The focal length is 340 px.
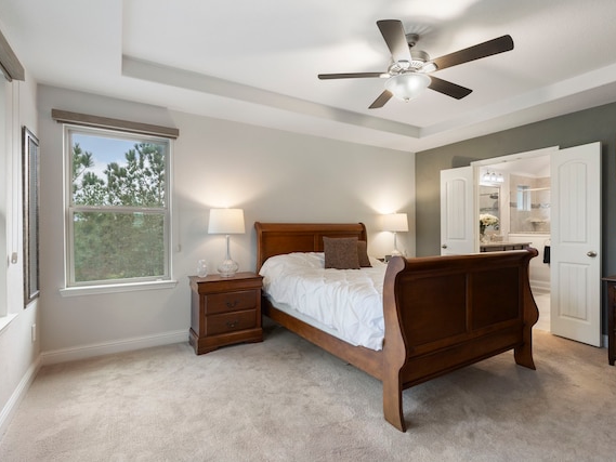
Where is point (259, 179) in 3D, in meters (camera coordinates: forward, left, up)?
(4.01, 0.58, 0.62)

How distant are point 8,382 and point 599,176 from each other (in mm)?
5095

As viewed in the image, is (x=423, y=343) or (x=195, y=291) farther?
(x=195, y=291)

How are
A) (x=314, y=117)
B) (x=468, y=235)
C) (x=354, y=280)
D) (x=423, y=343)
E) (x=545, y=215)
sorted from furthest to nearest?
(x=545, y=215)
(x=468, y=235)
(x=314, y=117)
(x=354, y=280)
(x=423, y=343)

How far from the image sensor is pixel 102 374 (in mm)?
2732

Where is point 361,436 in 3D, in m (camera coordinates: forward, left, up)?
(1.89, -0.30, -1.16)

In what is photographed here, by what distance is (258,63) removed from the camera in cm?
284

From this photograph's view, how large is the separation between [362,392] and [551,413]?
118 centimetres

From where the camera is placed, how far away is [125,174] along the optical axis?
3.37 m

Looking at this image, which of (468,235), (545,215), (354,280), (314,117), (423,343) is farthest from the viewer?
(545,215)

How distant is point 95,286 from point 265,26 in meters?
2.70

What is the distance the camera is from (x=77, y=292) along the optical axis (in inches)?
121

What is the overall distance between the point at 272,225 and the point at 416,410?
2.46 metres

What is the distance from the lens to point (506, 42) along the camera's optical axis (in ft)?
6.21

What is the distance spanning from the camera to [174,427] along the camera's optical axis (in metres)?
2.00

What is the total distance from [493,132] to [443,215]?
4.22ft

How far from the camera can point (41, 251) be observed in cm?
296

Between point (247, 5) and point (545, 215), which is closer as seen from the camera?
point (247, 5)

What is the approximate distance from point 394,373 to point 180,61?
286 cm

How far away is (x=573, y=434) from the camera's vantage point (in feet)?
6.13

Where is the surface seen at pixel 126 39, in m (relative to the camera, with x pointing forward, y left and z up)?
(2.48, 1.32, 1.40)

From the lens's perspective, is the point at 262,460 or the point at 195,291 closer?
the point at 262,460

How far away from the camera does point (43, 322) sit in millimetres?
2970
